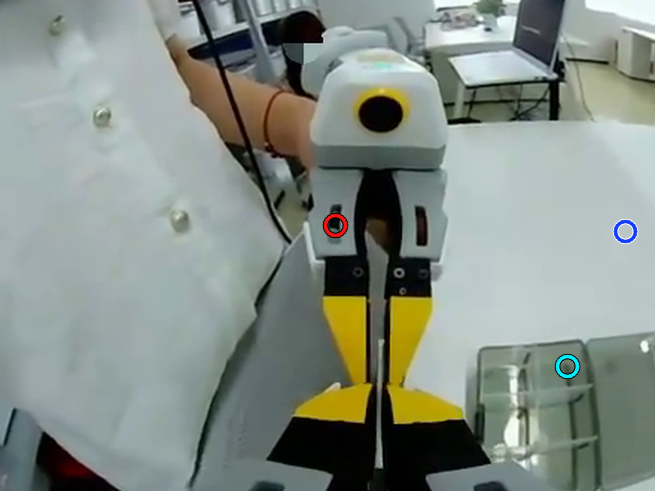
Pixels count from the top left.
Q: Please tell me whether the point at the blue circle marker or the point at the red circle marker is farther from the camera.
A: Comparing how far the point at the blue circle marker and the point at the red circle marker are from the camera, the farther is the point at the blue circle marker.
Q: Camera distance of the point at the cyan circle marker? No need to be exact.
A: The depth of the point at the cyan circle marker is 25 centimetres.
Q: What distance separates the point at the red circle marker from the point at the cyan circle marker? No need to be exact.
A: The point at the red circle marker and the point at the cyan circle marker sit about 30 centimetres from each other.
